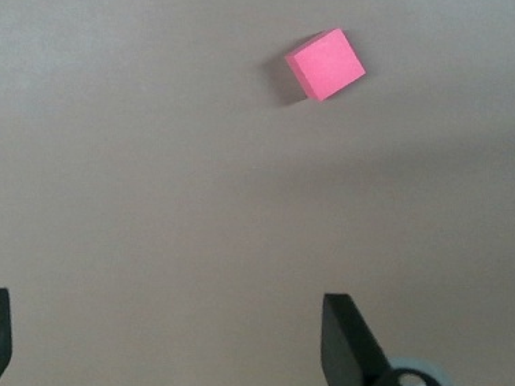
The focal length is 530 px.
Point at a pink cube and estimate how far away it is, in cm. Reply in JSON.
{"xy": [325, 65], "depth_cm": 58.0}
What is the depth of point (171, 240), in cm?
66.4
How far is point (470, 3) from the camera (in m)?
0.631
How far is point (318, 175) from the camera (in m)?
0.655
